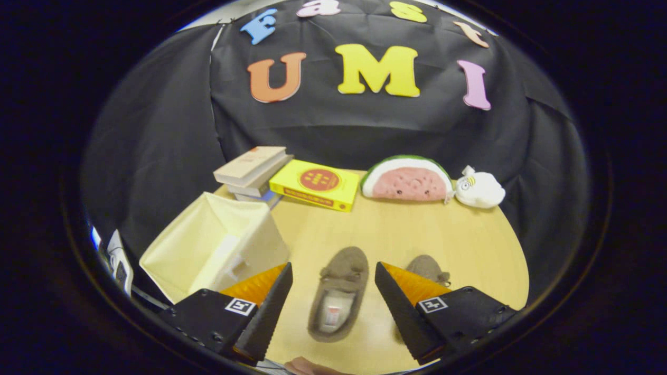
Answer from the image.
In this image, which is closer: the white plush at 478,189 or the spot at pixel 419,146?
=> The white plush at 478,189 is nearer.
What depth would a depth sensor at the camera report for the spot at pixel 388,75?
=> Roughly 53.8 cm from the viewpoint.
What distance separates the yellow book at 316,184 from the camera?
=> It's about 50.9 cm away.
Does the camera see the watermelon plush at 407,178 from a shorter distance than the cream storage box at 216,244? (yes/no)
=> No
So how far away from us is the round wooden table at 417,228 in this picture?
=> I'd say 40.2 cm.
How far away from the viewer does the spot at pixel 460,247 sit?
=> That's 31.6 cm.
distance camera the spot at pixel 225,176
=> Looks like 47.2 cm.
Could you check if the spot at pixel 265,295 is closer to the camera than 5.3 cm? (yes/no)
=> No
